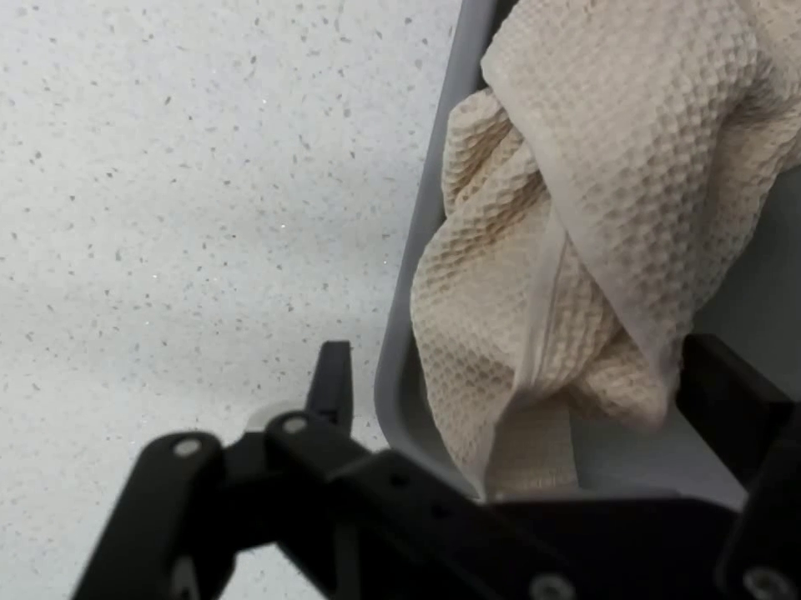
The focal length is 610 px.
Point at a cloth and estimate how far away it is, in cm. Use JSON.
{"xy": [629, 167], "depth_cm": 16.7}
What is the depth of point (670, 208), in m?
0.167
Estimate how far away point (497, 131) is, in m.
0.206
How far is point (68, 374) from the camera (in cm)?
30.4
